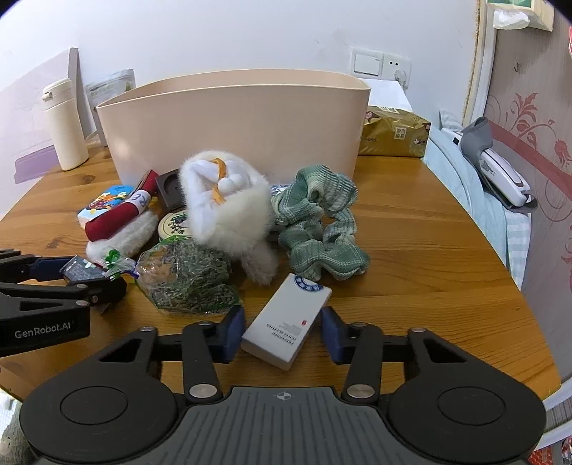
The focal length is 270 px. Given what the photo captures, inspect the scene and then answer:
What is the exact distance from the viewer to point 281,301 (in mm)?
163

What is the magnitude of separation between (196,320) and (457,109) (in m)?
0.893

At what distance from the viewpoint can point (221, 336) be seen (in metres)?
0.097

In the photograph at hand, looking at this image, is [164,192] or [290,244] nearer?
[290,244]

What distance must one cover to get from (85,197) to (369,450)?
0.403 metres

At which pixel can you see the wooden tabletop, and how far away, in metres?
(429,272), 0.202 metres

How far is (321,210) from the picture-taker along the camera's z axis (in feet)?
0.608

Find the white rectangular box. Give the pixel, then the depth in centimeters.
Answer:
(286,331), 14.8 centimeters

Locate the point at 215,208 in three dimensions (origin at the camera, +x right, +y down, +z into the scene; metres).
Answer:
(-0.044, -0.027, 0.165)

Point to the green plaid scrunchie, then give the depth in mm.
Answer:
(318, 229), 193 mm

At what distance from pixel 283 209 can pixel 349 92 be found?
118 mm

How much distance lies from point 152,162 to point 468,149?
55.3 cm

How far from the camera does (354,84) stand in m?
0.280

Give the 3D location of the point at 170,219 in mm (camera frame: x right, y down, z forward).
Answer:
(-96, -28, 213)

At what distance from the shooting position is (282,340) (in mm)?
143

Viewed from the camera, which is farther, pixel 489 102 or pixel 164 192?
pixel 489 102

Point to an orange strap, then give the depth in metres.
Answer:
[222, 169], 0.188 metres

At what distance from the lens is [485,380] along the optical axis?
5.0 cm

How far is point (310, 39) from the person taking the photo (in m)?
0.513

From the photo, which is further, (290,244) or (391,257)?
(391,257)

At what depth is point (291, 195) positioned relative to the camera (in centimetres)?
18.2

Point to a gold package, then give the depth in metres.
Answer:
(394, 136), 0.349 metres
